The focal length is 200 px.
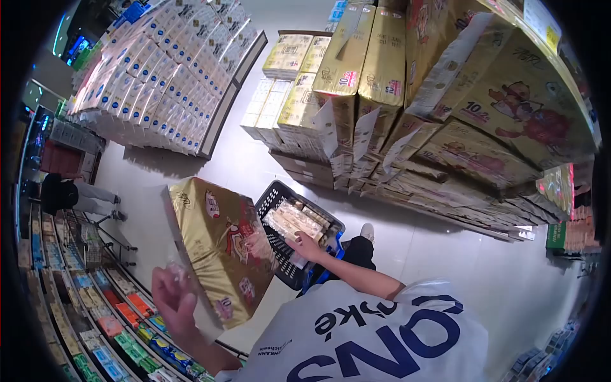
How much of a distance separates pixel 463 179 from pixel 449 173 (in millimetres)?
62

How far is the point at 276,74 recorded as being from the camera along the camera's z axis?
639 millimetres

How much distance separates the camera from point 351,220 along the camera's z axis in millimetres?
1429

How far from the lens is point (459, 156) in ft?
1.390

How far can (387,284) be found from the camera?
400 millimetres

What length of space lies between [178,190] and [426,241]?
150.8cm

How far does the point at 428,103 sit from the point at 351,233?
1203mm

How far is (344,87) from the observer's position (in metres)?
0.337

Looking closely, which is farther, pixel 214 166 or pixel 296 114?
pixel 214 166

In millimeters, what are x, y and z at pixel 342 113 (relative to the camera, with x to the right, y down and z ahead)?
(76, -180, 408)

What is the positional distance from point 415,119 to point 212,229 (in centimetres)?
42.2

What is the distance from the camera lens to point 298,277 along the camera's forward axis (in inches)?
37.65

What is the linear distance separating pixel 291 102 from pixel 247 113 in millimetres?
188

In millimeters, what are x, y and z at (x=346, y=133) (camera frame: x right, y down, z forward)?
(105, -165, 512)

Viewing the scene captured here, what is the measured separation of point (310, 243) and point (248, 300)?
312 mm

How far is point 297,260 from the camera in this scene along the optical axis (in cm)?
107.3

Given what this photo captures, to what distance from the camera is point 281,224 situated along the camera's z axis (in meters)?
1.145

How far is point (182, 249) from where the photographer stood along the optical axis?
259 mm

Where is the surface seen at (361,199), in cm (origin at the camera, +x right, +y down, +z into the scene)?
(40.0, 3.8, 143.2)
